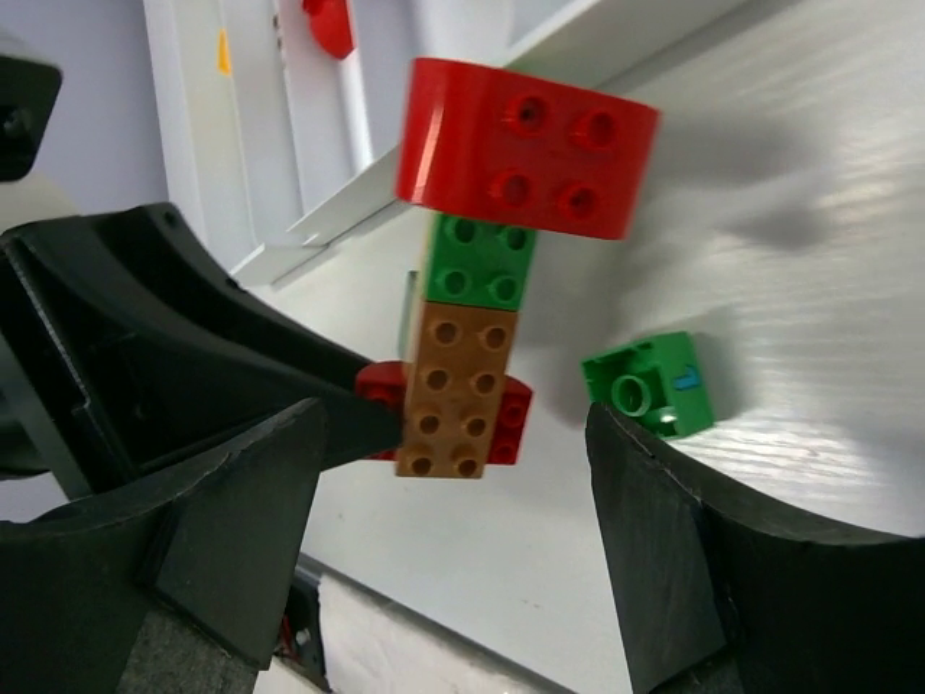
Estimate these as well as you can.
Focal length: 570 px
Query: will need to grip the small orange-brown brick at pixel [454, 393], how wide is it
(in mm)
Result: About 30 millimeters
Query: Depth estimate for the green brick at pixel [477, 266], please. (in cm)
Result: About 16.5 centimeters
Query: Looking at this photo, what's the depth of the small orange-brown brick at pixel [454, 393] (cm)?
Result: About 18.0 centimeters
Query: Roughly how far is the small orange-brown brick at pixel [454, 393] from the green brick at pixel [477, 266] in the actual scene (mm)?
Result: About 42 millimeters
